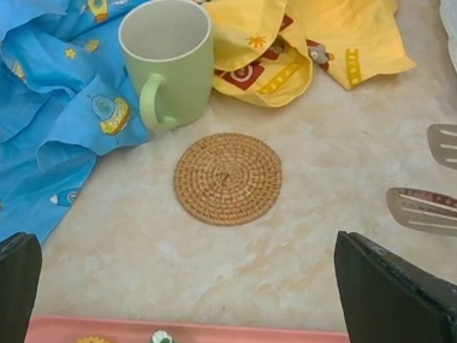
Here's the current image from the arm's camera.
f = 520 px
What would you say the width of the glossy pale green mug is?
Around 7.4 cm across.
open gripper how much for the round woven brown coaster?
9.6 cm, roughly.
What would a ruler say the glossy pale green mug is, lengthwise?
Best guess, 11.5 cm.
